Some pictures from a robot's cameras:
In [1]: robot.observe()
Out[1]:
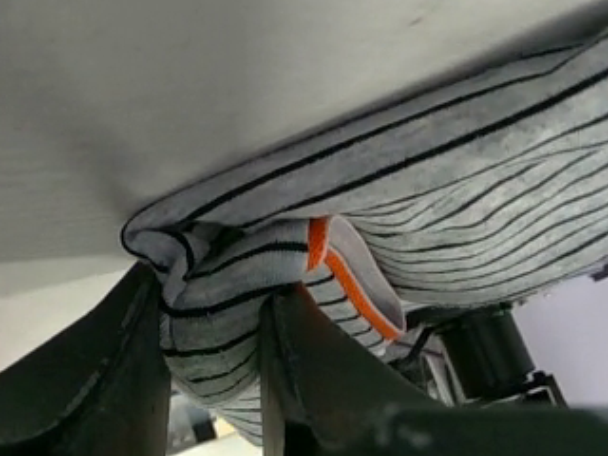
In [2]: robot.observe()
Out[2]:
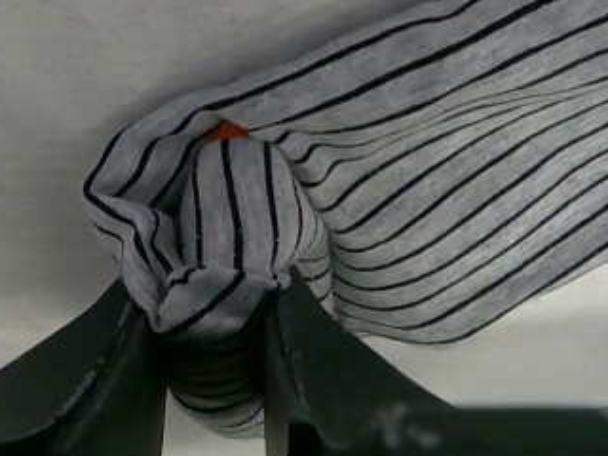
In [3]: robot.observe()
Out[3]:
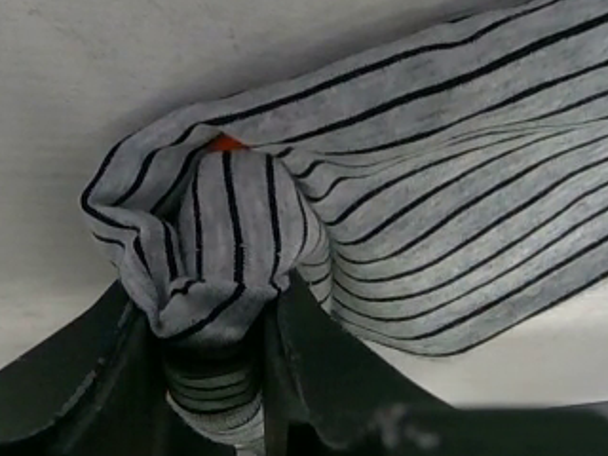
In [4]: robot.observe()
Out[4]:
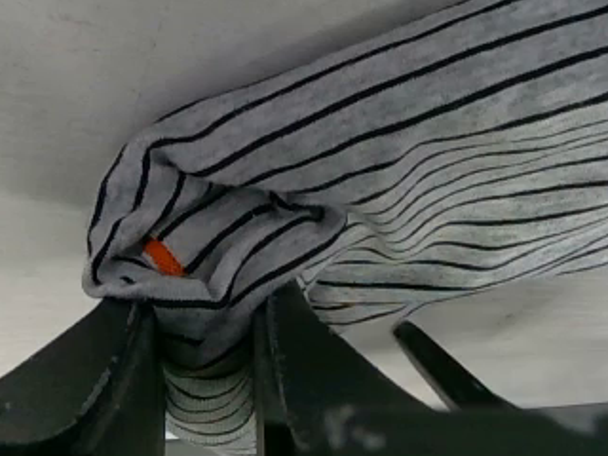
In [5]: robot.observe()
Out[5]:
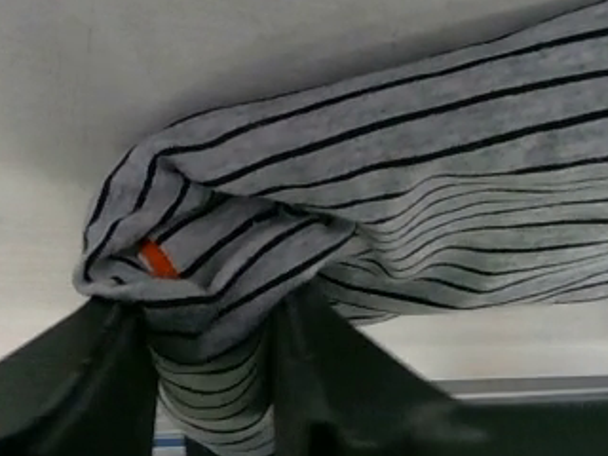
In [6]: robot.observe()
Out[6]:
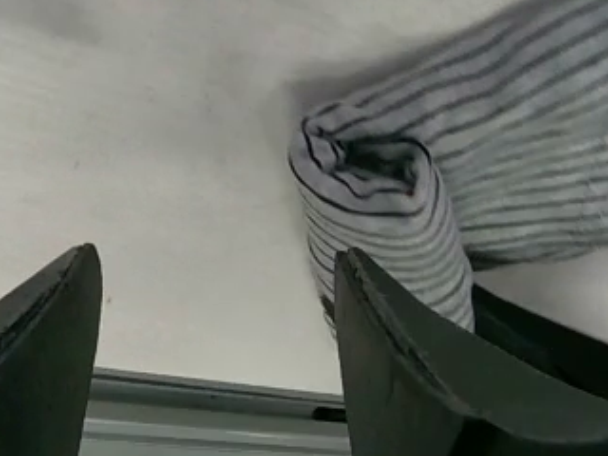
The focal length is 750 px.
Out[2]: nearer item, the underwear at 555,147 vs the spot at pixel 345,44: the spot at pixel 345,44
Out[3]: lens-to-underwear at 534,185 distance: 15.1 centimeters
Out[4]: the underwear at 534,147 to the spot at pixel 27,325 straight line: 12.3 centimeters
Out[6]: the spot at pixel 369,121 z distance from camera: 20.5 centimeters
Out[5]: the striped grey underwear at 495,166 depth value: 12.1 centimeters
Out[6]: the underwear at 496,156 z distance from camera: 22.6 centimeters
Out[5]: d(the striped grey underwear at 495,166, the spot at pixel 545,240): 3.0 centimeters
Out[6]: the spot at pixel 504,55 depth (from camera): 20.3 centimeters
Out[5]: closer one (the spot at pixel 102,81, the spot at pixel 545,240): the spot at pixel 102,81
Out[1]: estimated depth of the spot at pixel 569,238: 14.9 centimeters
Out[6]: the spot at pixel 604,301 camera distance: 33.5 centimeters
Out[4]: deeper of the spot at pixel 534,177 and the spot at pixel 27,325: the spot at pixel 27,325
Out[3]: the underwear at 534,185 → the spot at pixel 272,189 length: 5.5 centimeters
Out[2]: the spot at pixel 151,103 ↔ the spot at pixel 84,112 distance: 1.1 centimeters
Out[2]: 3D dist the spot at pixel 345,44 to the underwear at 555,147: 5.5 centimeters
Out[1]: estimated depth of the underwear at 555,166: 12.5 centimeters
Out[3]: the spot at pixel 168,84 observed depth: 11.1 centimeters
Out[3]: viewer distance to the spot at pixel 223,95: 11.7 centimeters
